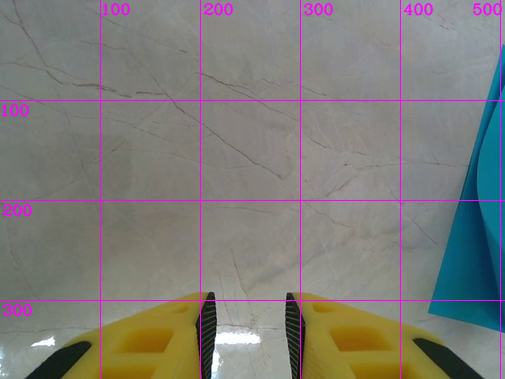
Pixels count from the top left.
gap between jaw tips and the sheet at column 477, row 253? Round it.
20cm
